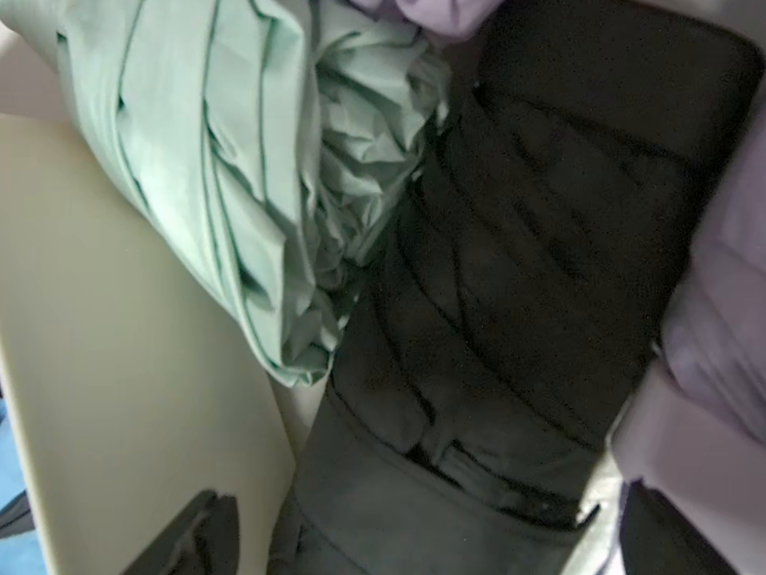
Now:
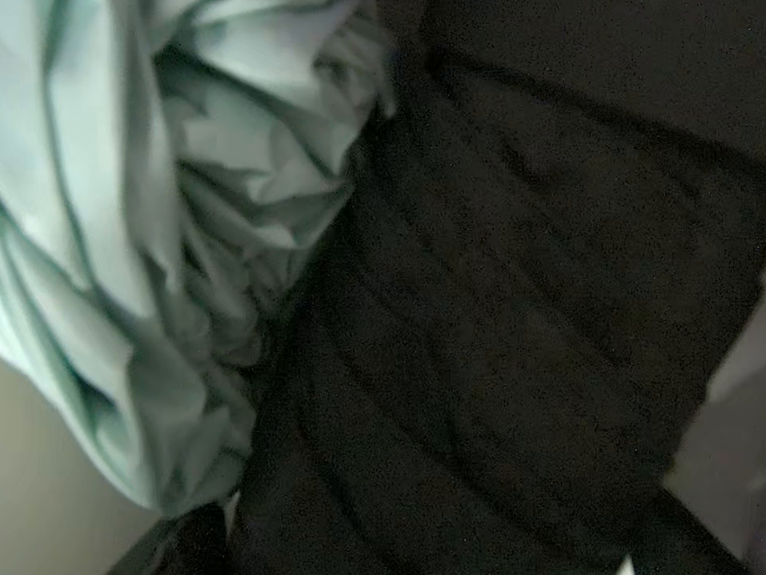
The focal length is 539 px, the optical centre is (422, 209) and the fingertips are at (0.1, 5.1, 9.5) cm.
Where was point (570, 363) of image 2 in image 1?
[551, 269]
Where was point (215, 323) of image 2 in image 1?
[323, 243]
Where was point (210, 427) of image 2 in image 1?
[310, 322]
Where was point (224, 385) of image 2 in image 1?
[319, 297]
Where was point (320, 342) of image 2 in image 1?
[389, 261]
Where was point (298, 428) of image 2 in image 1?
[371, 321]
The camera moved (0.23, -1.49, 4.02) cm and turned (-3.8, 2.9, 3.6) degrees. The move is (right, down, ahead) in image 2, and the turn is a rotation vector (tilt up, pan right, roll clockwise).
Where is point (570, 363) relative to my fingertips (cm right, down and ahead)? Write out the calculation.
Match in image 1: (551, 269)
Lens distortion: small
Without the rotation = (551, 269) rotated by (3.8, -2.9, -3.6) degrees = (524, 225)
Shift in y = 225 - 363 = -138 px
Pixels from centre = 225 - 209 = 16 px
Depth = (focal length * move down - pixels from centre * move ahead) / shift = (539 * (-1.49) - 16 * 4.02) / (-138) = (-803.11 - 64.32) / (-138) = -867.43 / (-138) = 6.3 cm
Right of the camera = (x - centre x) * depth / focal length = (570 - 422) * 6.3 / 539 = 1.7 cm
Down from the camera = (y - centre y) * depth / focal length = (363 - 209) * 6.3 / 539 = 1.8 cm
From the fingertips = (right, down, depth) - fingertips = (1.7, 1.8, 6.3) - (0.1, 5.1, 9.5) = (1.6, -3.3, -3.2) cm
Is that point where the fingertips would close? no
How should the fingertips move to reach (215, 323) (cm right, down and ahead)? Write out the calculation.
Match in image 1: (323, 243)
Lens distortion: small
Without the rotation = (323, 243) rotated by (3.8, -2.9, -3.6) degrees = (296, 214)
Shift in y = 214 - 323 = -109 px
Pixels from centre = 214 - 209 = 5 px
Depth = (focal length * move down - pixels from centre * move ahead) / shift = (539 * (-1.49) - 5 * 4.02) / (-109) = (-803.11 - 20.1) / (-109) = -823.21 / (-109) = 7.6 cm
Right of the camera = (x - centre x) * depth / focal length = (215 - 422) * 7.6 / 539 = -2.9 cm
Down from the camera = (y - centre y) * depth / focal length = (323 - 209) * 7.6 / 539 = 1.6 cm
From the fingertips = (right, down, depth) - fingertips = (-2.9, 1.6, 7.6) - (0.1, 5.1, 9.5) = (-3.0, -3.5, -1.9) cm
Is that point where the fingertips would close? no
